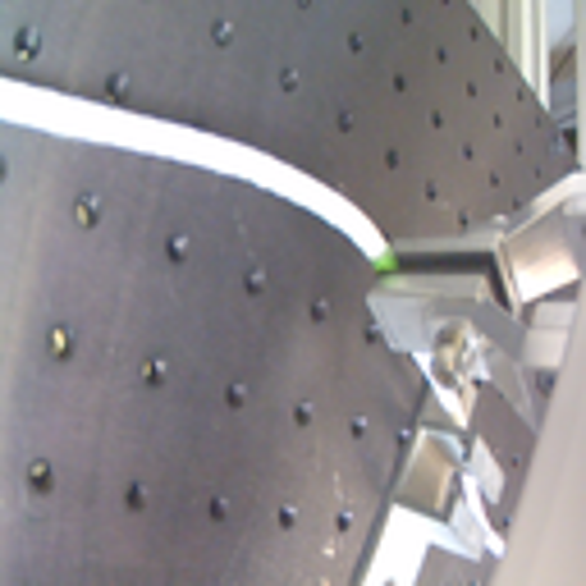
Operator: Given pixel (272, 139) and pixel (48, 52), return the one farther from the camera.
Robot: pixel (272, 139)
Operator: With pixel (112, 432) as zero, what's the depth of pixel (565, 295) in centimeters? Roughly is fine. Don't use digits.
Robot: seventeen centimetres
Operator: Camera-to-pixel (290, 441) range in centimeters? Roughly is fine. Don't use digits.
Robot: fifteen centimetres
Operator: Camera-to-pixel (464, 61) range in centimeters? Roughly is fine. Don't use digits.
Robot: twenty-one centimetres
Operator: Range to pixel (244, 400) in centimeters? Roughly is fine. Don't use digits.
Robot: fourteen centimetres
